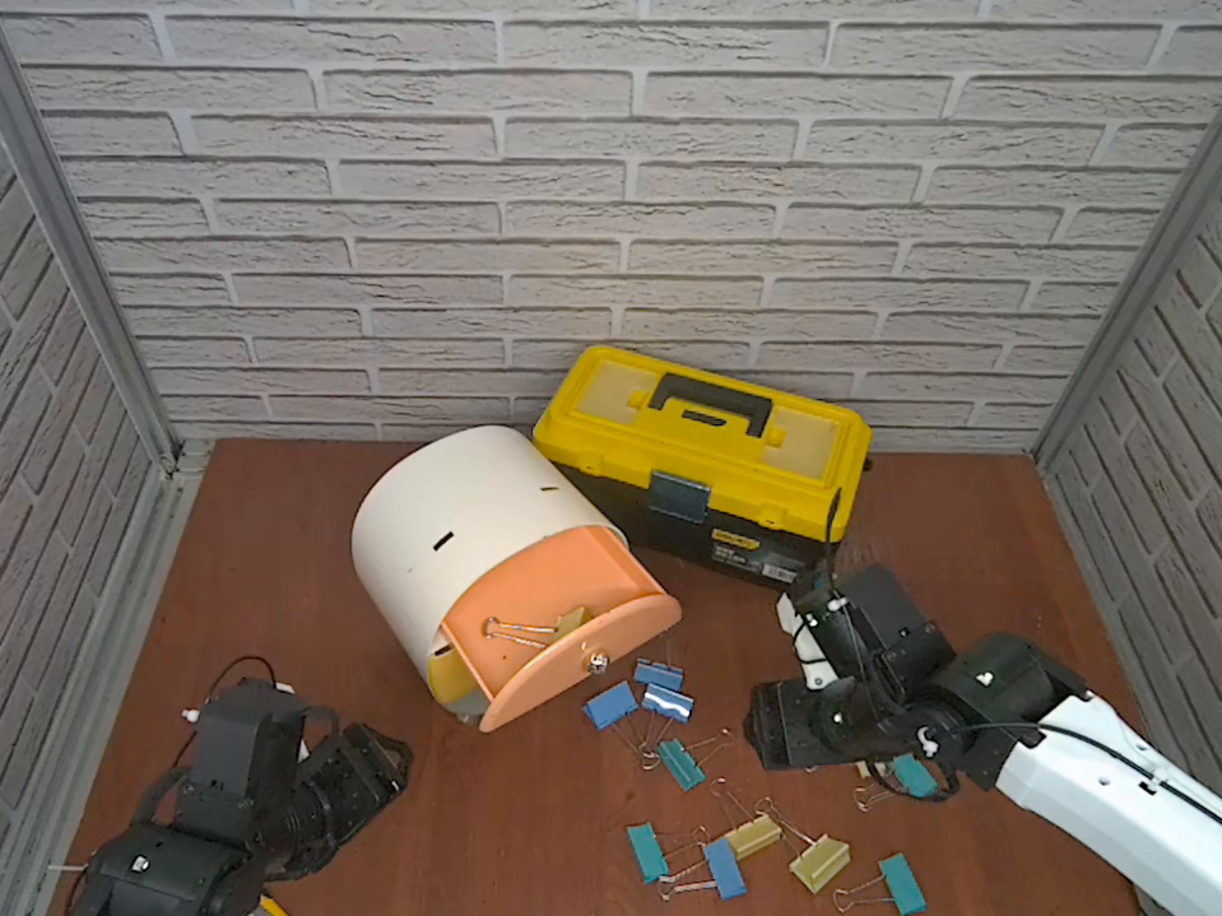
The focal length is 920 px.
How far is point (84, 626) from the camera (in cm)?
108.4
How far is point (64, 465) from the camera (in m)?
1.022
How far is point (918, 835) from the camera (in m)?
0.915
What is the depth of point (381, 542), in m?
0.921
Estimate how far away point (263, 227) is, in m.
1.024
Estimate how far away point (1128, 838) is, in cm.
47.7
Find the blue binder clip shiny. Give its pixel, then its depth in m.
(672, 703), 0.980 m
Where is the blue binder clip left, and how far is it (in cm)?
(617, 701), 98.2 cm
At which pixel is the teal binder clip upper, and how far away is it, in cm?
(681, 762), 94.2 cm
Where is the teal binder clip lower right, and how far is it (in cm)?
(893, 882), 87.0 cm
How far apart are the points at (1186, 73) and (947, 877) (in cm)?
80.8
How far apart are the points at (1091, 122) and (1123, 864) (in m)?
0.771
